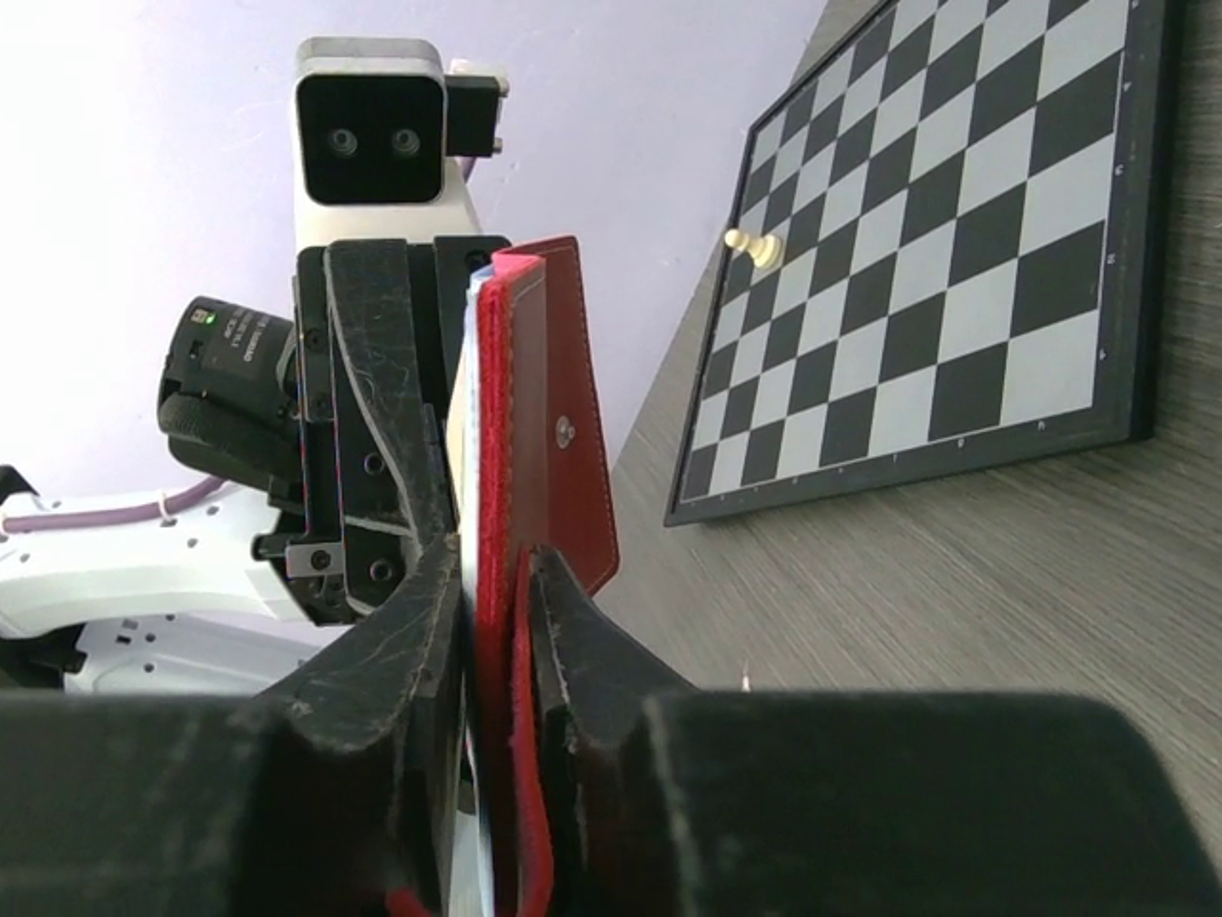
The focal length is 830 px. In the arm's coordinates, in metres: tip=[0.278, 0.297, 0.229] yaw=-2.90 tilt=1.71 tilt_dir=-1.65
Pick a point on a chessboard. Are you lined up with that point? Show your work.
Chessboard: at (932, 344)
Where the gripper would land if lowered straight down: right of the picture
Error right in the picture ~ 0.034 m (as if seen from straight overhead; perspective puts the point's pixel left of the landing spot)
Error up in the picture ~ 0.207 m
Picture right, in the arm's axes = (cos(yaw), sin(yaw)) = (cos(-2.90), sin(-2.90)) = (-0.971, -0.239)
Picture up, in the arm's axes = (-sin(yaw), cos(yaw)) = (0.239, -0.971)
Move = error right * picture right + error up * picture up = 0.034 * (-0.971, -0.239) + 0.207 * (0.239, -0.971) = (0.016, -0.209) m
Target = tip + move = (0.278, 0.297) + (0.016, -0.209) = (0.294, 0.088) m
Distance to move = sqrt(0.016**2 + (-0.209)**2) = 0.210 m
Lined up (within 0.02 m)? 0.210 >= 0.02, so no
